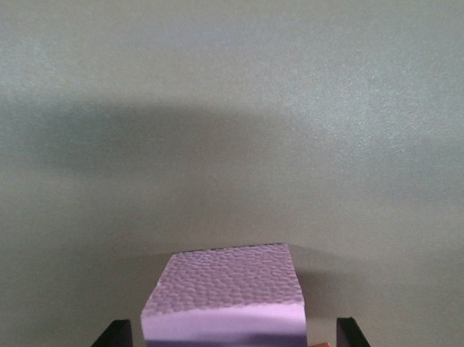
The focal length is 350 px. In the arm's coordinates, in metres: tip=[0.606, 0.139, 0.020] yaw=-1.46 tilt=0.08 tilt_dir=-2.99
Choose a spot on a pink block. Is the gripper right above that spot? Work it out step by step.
Pink block: at (225, 330)
Where the gripper would land: (235, 323)
Error right in the image ≈ -0.001 m
Error up in the image ≈ 0.021 m (measured parallel to the ground, though from here the point appears below the landing spot)
Image right, in the arm's axes = (cos(yaw), sin(yaw)) = (cos(-1.46), sin(-1.46)) = (0.111, -0.994)
Image up, in the arm's axes = (-sin(yaw), cos(yaw)) = (0.994, 0.111)
Move = error right × image right + error up × image up = -0.001 × (0.111, -0.994) + 0.021 × (0.994, 0.111) = (0.021, 0.003) m
Goal = tip + move = (0.606, 0.139) + (0.021, 0.003) = (0.627, 0.142) m
Distance to move = √(0.021² + 0.003²) = 0.021 m
Lined up (within 0.02 m)? 0.021 ≥ 0.02, so no
